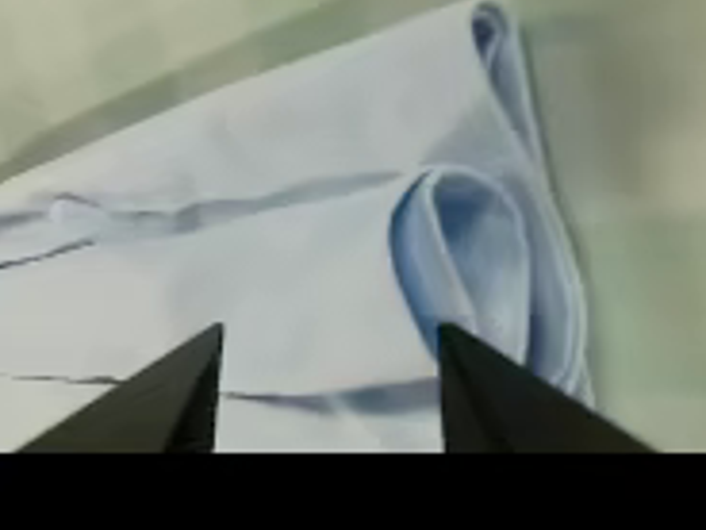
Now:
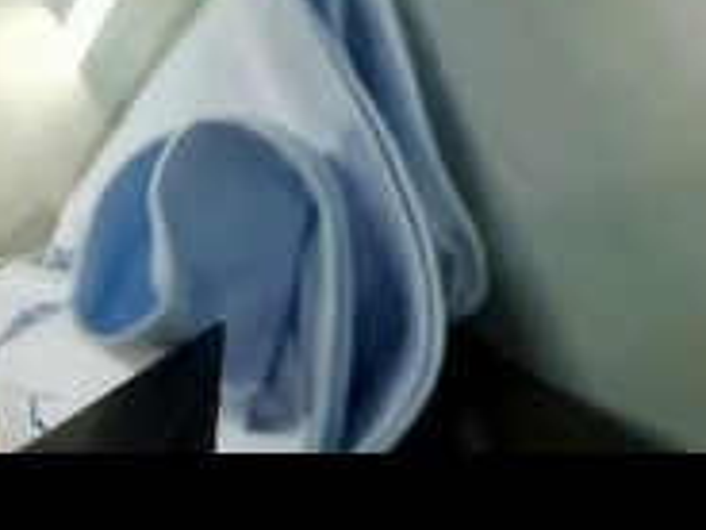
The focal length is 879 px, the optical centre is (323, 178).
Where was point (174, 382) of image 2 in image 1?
on the gripper
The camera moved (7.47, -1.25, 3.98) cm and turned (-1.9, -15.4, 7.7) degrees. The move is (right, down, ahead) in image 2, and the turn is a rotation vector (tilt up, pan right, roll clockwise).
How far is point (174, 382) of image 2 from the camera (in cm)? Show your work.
In image 1: it moves with the camera, so can't triangulate
Depth ≈ 15.8 cm
